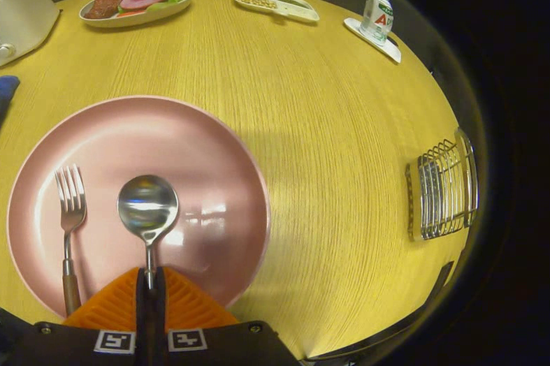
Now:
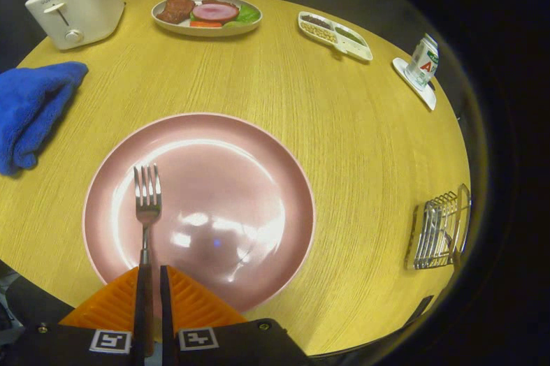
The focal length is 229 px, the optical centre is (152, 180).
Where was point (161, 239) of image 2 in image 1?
[92, 245]
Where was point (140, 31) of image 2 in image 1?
[70, 34]
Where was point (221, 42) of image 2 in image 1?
[150, 27]
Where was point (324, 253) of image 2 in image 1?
[299, 238]
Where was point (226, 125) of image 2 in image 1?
[144, 106]
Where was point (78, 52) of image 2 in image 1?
[13, 65]
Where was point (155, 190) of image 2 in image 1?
[78, 190]
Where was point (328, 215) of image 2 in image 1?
[294, 191]
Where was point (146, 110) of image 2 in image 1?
[69, 109]
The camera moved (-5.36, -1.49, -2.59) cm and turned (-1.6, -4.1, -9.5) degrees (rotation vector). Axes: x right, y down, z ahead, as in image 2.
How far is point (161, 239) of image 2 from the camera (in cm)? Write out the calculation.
Match in image 1: (92, 245)
Lens distortion: too large to triangulate
Depth ≈ 20.8 cm
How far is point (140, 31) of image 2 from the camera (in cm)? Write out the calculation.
Match in image 1: (70, 34)
Lens distortion: too large to triangulate
Depth ≈ 34.4 cm
